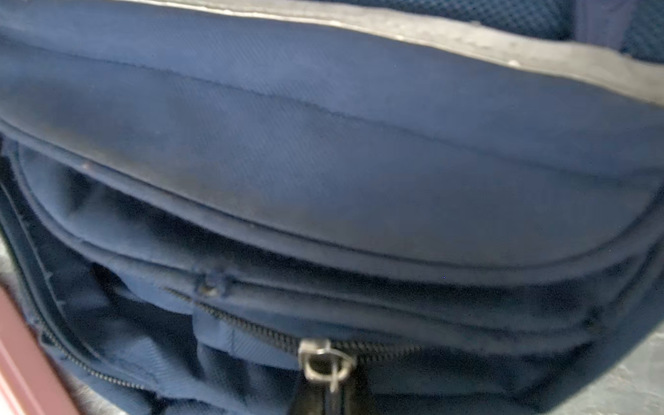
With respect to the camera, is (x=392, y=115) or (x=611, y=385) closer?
(x=392, y=115)

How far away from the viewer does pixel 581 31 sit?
0.065 meters

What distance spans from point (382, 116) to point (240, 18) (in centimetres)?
4.5

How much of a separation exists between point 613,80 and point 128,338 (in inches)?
7.42

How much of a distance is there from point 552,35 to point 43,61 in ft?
0.471

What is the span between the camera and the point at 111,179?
88 mm

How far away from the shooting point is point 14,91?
0.101m

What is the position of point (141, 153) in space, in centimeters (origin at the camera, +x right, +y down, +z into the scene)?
(-5.2, -1.4, 8.9)

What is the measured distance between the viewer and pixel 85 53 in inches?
3.86

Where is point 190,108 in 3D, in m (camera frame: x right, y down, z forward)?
(-0.039, -0.026, 0.089)

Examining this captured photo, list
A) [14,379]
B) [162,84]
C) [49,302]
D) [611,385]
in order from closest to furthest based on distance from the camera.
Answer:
1. [162,84]
2. [49,302]
3. [611,385]
4. [14,379]

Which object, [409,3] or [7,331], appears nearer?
[409,3]

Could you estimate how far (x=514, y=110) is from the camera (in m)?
0.068

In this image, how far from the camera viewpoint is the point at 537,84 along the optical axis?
66 millimetres

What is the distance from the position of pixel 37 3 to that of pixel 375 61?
107 millimetres

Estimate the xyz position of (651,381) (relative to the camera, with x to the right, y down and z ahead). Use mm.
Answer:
(156, 79, 164)

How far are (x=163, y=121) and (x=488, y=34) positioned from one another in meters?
0.084

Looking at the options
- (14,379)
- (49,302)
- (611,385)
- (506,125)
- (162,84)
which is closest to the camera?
(506,125)

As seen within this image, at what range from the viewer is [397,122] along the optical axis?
7.6cm

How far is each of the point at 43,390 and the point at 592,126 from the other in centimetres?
29.1

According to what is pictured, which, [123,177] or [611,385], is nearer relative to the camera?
[123,177]

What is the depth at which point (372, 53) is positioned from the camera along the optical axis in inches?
2.93

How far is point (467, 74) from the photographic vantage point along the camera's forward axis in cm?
7.0
